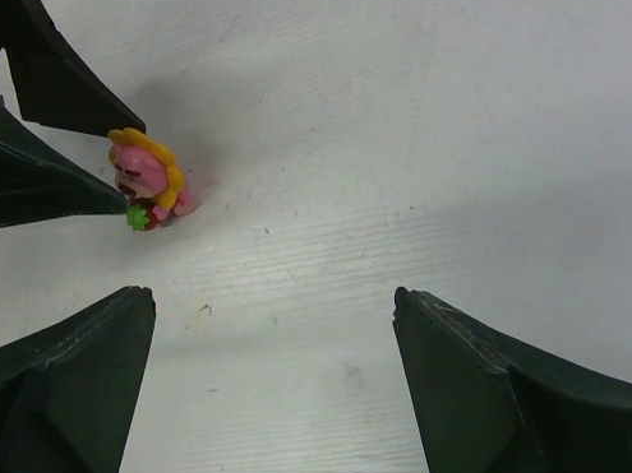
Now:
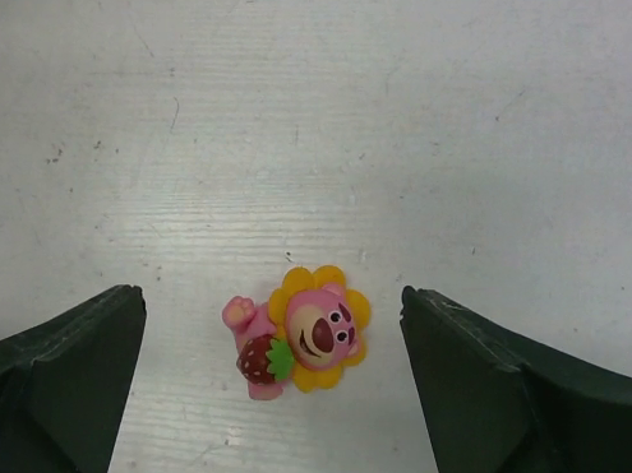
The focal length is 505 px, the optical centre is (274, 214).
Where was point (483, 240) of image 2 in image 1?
[218, 124]
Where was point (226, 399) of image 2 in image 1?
[72, 275]
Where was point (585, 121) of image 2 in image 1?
[278, 24]
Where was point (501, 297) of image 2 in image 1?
[233, 160]
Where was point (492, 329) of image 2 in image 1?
on the gripper
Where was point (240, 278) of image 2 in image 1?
hidden
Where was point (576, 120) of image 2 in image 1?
[272, 25]
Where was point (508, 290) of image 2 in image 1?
[237, 153]
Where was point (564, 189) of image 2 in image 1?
[268, 74]
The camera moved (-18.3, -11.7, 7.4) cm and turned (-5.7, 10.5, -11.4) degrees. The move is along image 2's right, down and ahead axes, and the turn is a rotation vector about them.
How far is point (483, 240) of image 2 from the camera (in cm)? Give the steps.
Match in image 1: (218, 124)
Lens distortion: small
Without the rotation = (218, 124) rotated by (5.7, -10.5, 11.4) degrees = (145, 48)
Shift in x = 145 - 483 = -338 px
Pixels from centre = 145 - 274 = -129 px
Depth = (focal length * move right - pixels from centre * move ahead) / shift = (505 * (-18.3) - (-129) * 7.4) / (-338) = (-9241.5 - (-954.6)) / (-338) = -8286.9 / (-338) = 24.5 cm
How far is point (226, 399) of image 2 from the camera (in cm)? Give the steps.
Match in image 1: (72, 275)
Lens distortion: small
Without the rotation = (72, 275) rotated by (5.7, -10.5, 11.4) degrees = (-48, 173)
Shift in x = -48 - 226 = -274 px
Pixels from centre = -48 - 274 = -322 px
Depth = (focal length * move right - pixels from centre * move ahead) / shift = (505 * (-18.3) - (-322) * 7.4) / (-274) = (-9241.5 - (-2382.8)) / (-274) = -6858.7 / (-274) = 25.0 cm
